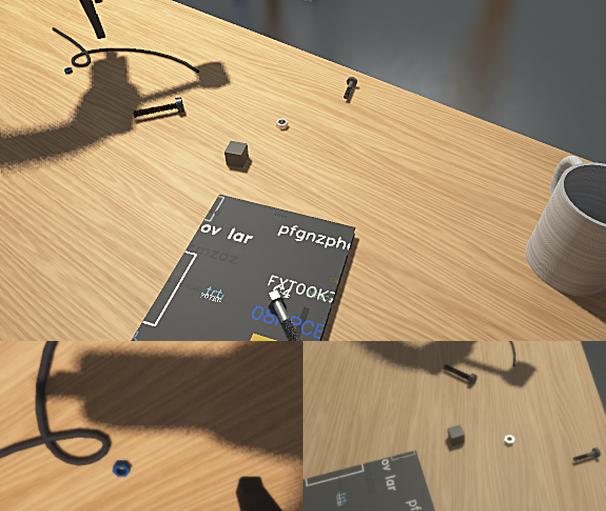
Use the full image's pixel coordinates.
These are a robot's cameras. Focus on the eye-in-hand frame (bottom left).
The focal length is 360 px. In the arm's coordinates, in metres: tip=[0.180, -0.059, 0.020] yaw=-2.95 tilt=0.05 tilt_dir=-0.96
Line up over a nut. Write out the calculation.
Nut: at (121, 471)
Where the gripper would land: (125, 379)
Gap right in the image ~ -0.005 m
Gap up in the image ~ -0.065 m
Image right, in the arm's axes = (cos(yaw), sin(yaw)) = (cos(-2.95), sin(-2.95)) = (-0.982, -0.190)
Image up, in the arm's axes = (-sin(yaw), cos(yaw)) = (0.190, -0.982)
Move = gap right * image right + gap up * image up = -0.005 * (-0.982, -0.190) + (-0.065) * (0.190, -0.982) = (-0.007, 0.065) m
Target = tip + move = (0.180, -0.059) + (-0.007, 0.065) = (0.173, 0.006) m
Length of the move = sqrt((-0.007)**2 + 0.065**2) = 0.065 m
Already lined up (within 0.02 m)? 0.065 >= 0.02, so no
